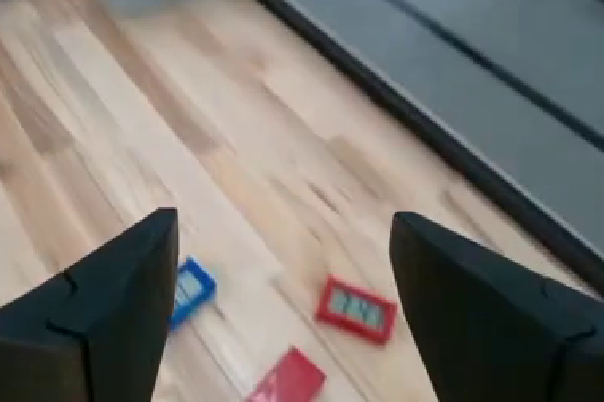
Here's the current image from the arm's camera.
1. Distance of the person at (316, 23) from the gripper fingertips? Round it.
not in the image
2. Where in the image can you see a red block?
(286, 388)
